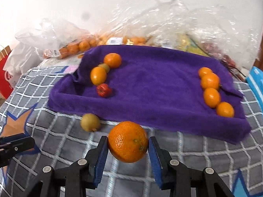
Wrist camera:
**Any idea how wide the mandarin at (128, 144) is?
A) 0.037 m B) 0.075 m**
A)

**Give me the depth of the mandarin at (128, 144).
A) 0.153 m B) 0.234 m C) 0.100 m D) 0.358 m**
C)

